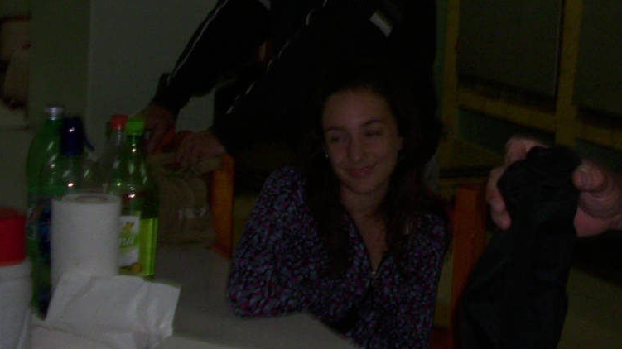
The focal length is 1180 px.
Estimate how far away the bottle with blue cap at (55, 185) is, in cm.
200.1
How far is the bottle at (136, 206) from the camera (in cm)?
219.2
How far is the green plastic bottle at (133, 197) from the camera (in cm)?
219.2
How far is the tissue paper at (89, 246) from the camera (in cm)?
200.4
